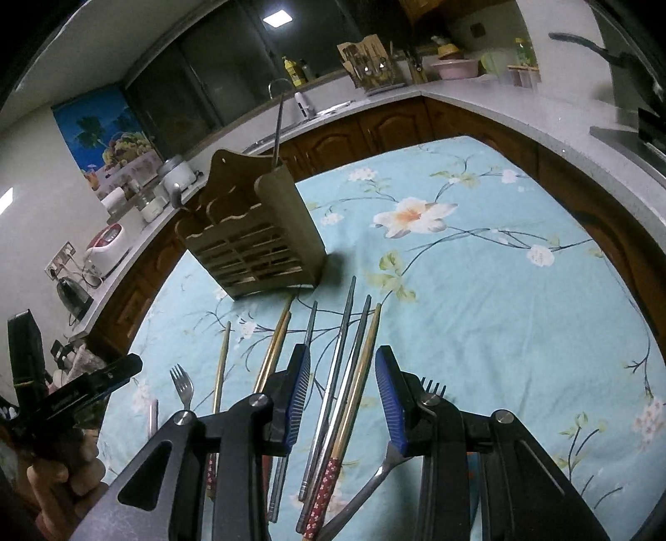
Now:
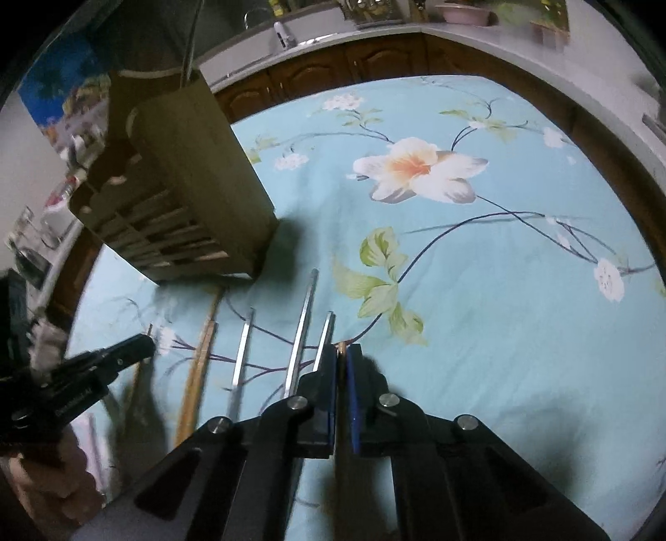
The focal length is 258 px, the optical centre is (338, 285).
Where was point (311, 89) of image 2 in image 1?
[333, 158]
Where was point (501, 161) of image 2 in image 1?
[467, 202]
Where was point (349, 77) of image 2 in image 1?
[365, 144]
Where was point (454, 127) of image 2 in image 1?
[438, 185]
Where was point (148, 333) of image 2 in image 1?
[229, 329]
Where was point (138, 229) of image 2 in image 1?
[239, 252]
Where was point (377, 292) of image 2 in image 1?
[389, 281]
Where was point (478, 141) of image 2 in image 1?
[453, 192]
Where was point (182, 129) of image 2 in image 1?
[280, 193]
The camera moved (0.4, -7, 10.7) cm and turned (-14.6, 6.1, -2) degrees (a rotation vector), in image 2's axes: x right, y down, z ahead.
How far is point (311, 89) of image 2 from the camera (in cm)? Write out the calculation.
Same point in image 1: (333, 158)
Lens distortion: too large to triangulate
Depth ≈ 93.5 cm
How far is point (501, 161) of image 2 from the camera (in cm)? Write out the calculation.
Same point in image 1: (467, 202)
Lens distortion: too large to triangulate
Depth ≈ 16.6 cm
